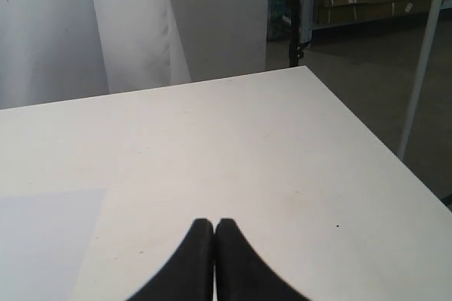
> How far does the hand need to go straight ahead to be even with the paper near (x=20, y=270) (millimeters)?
188mm
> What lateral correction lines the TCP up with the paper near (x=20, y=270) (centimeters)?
left: 17.0cm
